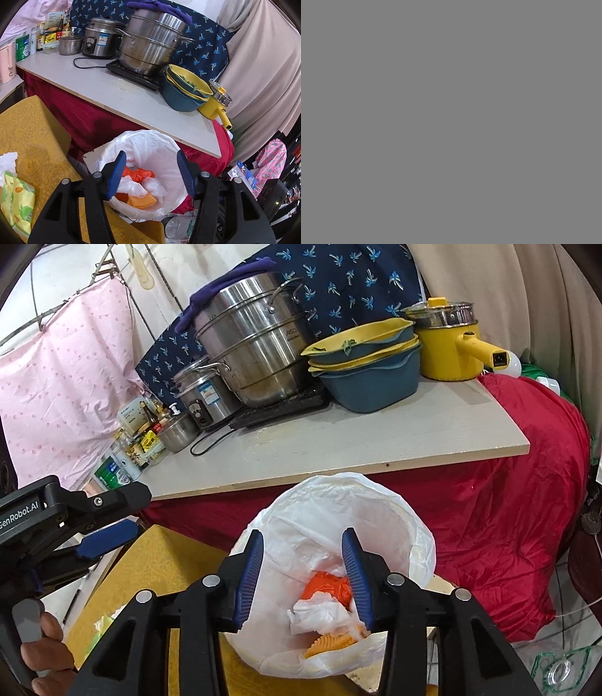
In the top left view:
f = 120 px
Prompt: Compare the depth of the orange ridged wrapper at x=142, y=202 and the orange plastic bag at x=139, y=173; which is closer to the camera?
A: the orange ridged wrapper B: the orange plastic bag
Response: A

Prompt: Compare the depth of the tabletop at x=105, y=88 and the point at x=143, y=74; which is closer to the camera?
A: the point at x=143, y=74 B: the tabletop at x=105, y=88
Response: B

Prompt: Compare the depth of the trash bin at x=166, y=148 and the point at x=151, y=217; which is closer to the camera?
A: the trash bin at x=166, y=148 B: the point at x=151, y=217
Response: B

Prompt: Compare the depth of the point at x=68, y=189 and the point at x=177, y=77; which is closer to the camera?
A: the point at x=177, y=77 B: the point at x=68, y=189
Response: B

